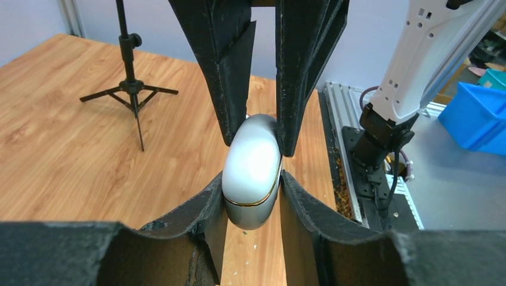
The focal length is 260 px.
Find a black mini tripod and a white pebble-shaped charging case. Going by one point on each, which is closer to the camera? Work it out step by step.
Black mini tripod: pixel (130, 89), depth ≈ 46.6 cm
White pebble-shaped charging case: pixel (252, 170), depth ≈ 10.6 cm
Comparison: 10.6 < 46.6
Closer: white pebble-shaped charging case
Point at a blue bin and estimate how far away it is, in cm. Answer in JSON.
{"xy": [477, 113], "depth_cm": 62.1}
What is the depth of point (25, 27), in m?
0.576
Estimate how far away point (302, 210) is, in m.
0.091
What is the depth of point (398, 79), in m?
0.382
